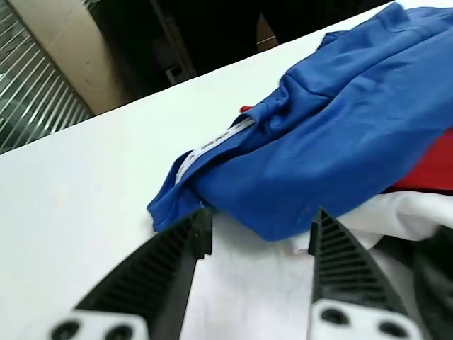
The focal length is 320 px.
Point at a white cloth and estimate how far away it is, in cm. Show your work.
Position in the image: (408, 215)
Edge pixels: (393, 193), (400, 237)
Apparent size = √((400 − 393)² + (237 − 193)²) = 45 px
Actual size ≈ 2.5 cm
Distance from the camera = focal length × actual size ÷ apparent size = 320 × 2.5 ÷ 45 = 17.8 cm
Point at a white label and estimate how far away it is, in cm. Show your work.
Position in the image: (248, 122)
Edge pixels: (176, 173), (247, 118)
Apparent size = √((247 − 176)² + (173 − 118)²) = 90 px
Actual size ≈ 7.6 cm
Distance from the camera = focal length × actual size ÷ apparent size = 320 × 7.6 ÷ 90 = 27.0 cm
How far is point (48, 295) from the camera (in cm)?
26.8
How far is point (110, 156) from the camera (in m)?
0.385
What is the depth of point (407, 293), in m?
0.181
